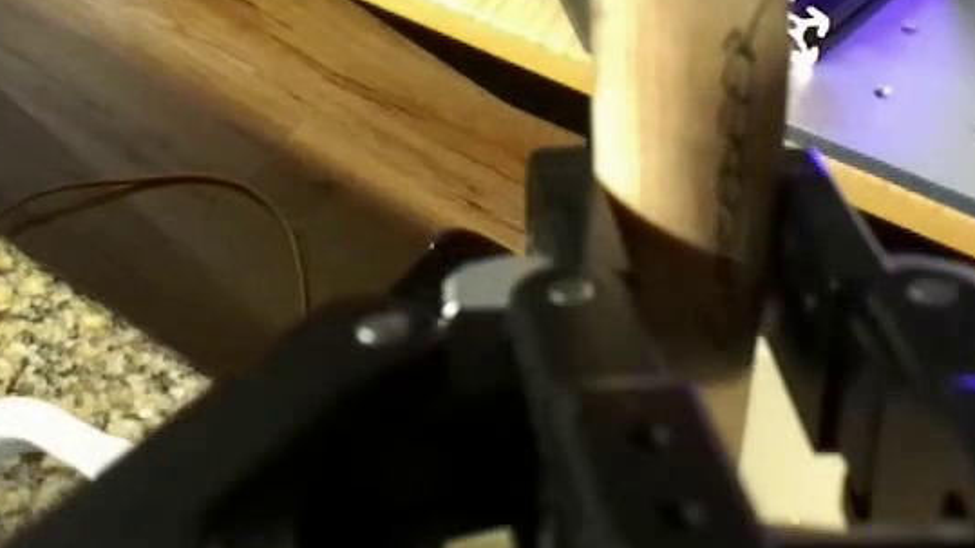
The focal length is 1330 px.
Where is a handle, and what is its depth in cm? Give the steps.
Position in the image: (691, 44)
Endpoints: (593, 91), (783, 89)
Apparent span = √((783 - 593)² + (91 - 89)²) = 190 px
Real span ≈ 2.1 cm
Distance from the camera = focal length · real span / apparent span = 1330 · 2.1 / 190 = 14.7 cm
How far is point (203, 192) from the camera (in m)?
1.57
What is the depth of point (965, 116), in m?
0.49
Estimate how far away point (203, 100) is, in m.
1.67
